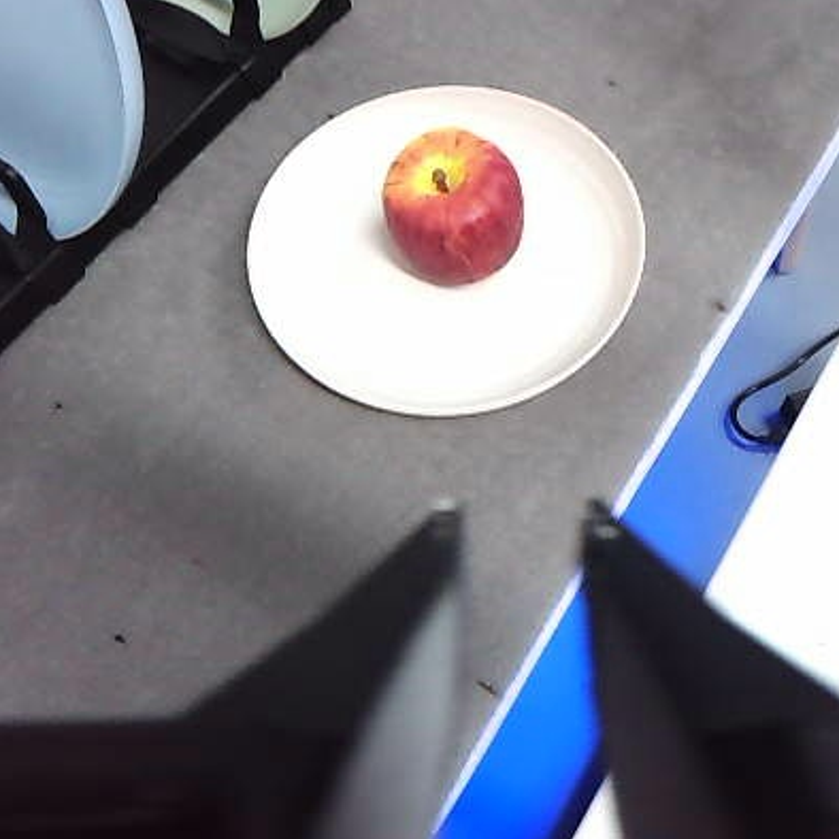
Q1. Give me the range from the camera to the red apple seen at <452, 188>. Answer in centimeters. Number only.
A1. 45.9

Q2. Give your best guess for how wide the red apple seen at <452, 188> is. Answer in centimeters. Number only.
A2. 6.8

